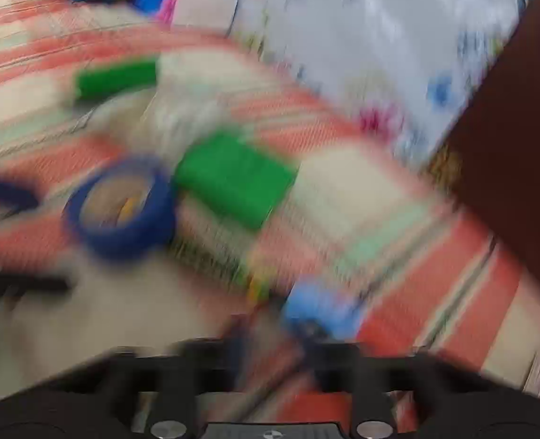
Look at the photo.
<question>Is pixel <384, 338> or is pixel <526, 287> the farther one from the camera?
(A) pixel <384, 338> (B) pixel <526, 287></question>
<answer>B</answer>
<question>distance pixel <59, 49> and pixel <384, 338>
(A) 69.4 cm (B) 39.3 cm</question>
<answer>B</answer>
<question>How far away does pixel <46, 362> sit from the point where this was shot?
(A) 22.3 cm (B) 11.2 cm</question>
<answer>B</answer>
<question>How far from the camera would you say pixel <407, 368> is?
(A) 5.2 cm (B) 3.4 cm (C) 8.0 cm (D) 12.4 cm</question>
<answer>C</answer>
<question>Estimate the camera's range to pixel <36, 8>.
(A) 36.9 cm (B) 78.9 cm</question>
<answer>A</answer>
<question>Please compute the straight-line distance between pixel <36, 8> and pixel <526, 287>.
(A) 294.8 cm (B) 602.9 cm (C) 70.5 cm (D) 144.1 cm</question>
<answer>C</answer>
